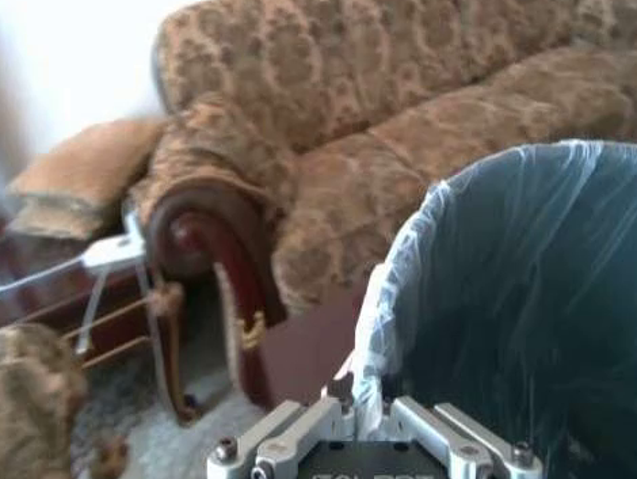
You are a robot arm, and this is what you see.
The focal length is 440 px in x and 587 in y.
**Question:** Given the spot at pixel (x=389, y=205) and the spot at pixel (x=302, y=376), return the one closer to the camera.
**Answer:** It's the spot at pixel (x=302, y=376).

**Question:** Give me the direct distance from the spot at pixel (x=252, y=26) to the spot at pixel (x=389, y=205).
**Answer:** Estimated: 2.7 feet.

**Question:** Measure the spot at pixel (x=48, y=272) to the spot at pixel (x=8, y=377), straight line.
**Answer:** Best guess: 2.5 feet.

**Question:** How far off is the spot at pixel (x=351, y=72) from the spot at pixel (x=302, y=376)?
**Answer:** Roughly 4.3 feet in a straight line.

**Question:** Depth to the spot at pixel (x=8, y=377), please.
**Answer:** Somewhere near 2.6 feet.

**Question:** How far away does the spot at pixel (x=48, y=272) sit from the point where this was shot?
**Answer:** 4.8 feet from the camera.

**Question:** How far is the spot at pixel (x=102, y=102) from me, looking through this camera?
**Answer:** That's 6.4 feet.

